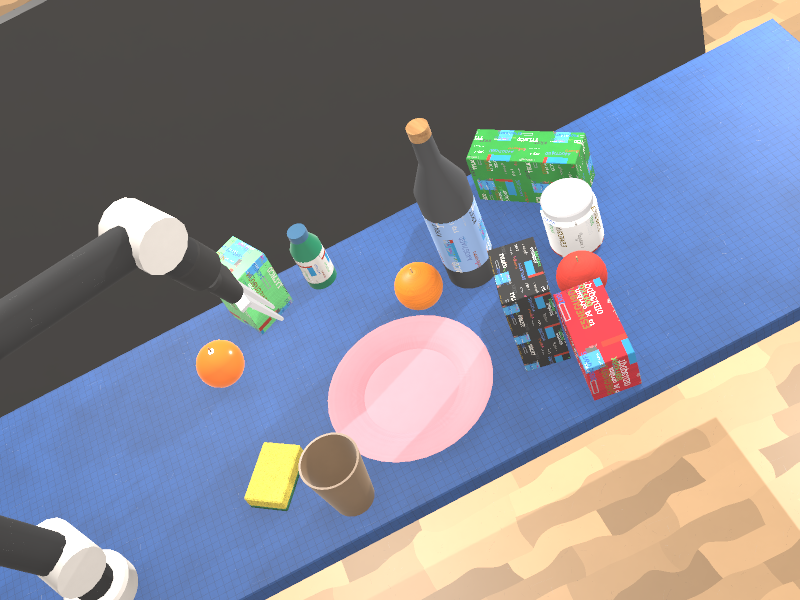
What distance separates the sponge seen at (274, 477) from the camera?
1.50 m

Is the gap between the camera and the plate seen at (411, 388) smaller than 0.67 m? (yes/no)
no

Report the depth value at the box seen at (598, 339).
1.42 m

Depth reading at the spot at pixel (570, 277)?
1.52 m

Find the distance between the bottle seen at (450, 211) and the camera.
1.50 m

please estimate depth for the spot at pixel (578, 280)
1.51 m

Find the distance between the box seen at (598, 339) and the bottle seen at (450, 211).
0.26 m

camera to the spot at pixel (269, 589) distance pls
1.45 m

